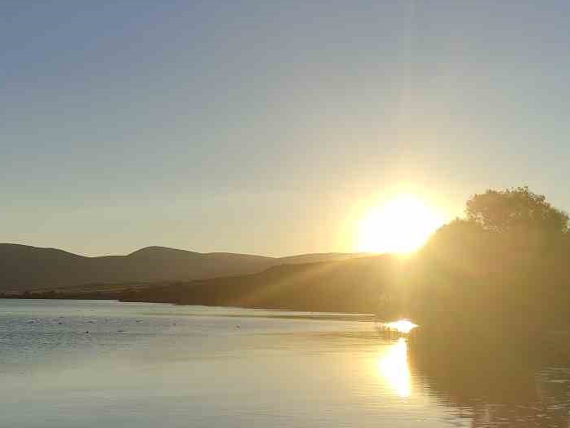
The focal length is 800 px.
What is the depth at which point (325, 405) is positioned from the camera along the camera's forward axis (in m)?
39.5

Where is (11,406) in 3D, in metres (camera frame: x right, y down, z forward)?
(-12.88, 9.14, 36.37)

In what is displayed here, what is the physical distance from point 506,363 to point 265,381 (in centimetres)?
2074

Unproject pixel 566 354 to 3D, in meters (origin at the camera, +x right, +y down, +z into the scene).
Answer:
(21.56, 11.14, 66.83)

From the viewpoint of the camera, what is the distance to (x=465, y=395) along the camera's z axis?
44364mm

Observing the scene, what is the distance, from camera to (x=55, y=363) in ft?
190

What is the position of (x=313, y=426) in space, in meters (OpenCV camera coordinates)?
(1.07, 8.68, 33.04)

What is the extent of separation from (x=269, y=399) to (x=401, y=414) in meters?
7.33

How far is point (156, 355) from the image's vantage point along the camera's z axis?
67.3 metres

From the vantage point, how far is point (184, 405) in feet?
126

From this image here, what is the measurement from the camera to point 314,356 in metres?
69.3

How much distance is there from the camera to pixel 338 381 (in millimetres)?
50725

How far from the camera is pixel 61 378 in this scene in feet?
160

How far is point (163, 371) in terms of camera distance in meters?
54.9
